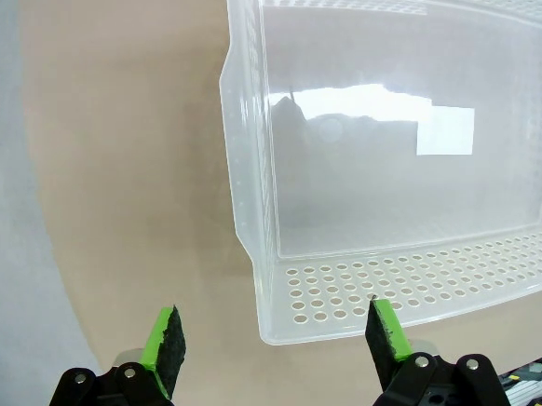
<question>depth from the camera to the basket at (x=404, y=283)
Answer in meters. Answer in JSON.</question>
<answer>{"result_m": 0.211}</answer>
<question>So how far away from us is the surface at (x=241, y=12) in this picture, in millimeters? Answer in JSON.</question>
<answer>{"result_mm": 124}</answer>
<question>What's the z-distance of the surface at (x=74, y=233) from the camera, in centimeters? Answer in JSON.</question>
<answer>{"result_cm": 23.3}</answer>
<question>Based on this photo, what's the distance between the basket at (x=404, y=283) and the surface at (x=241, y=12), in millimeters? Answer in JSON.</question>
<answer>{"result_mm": 189}</answer>
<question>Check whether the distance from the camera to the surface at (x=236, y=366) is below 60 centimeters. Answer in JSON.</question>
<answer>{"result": true}</answer>
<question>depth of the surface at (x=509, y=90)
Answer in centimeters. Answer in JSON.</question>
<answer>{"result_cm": 20.7}</answer>
